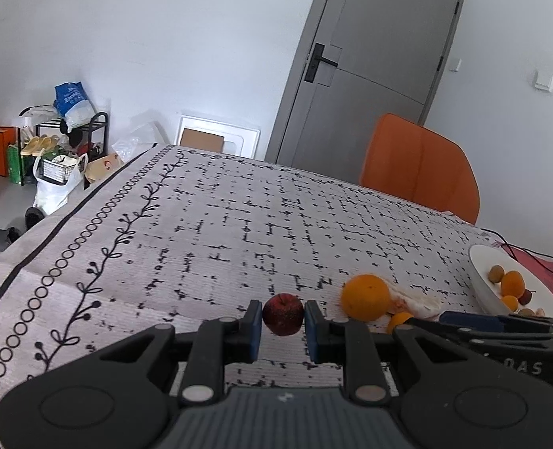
Input: Could you work out the distance between the surface at 185,106 and the surface at 161,165? [cm] A rough figure will do. Use a full sentence.
Output: The Euclidean distance from the surface at 185,106 to the surface at 161,165 measures 136 cm.
Input: Judge whether the surface at 185,106 lies more than 70 cm away from the camera. True or false?
Output: True
Input: how far apart the surface at 142,60 and the surface at 460,141
[cm] A rough figure will do. Use a full sentence.
Output: Between the surface at 142,60 and the surface at 460,141, the distance is 179 cm.
Input: The surface at 176,218 from the surface at 108,226, distance? [cm] A rough figure will do. Use a full sentence.
Output: The distance of the surface at 176,218 from the surface at 108,226 is about 7 cm.
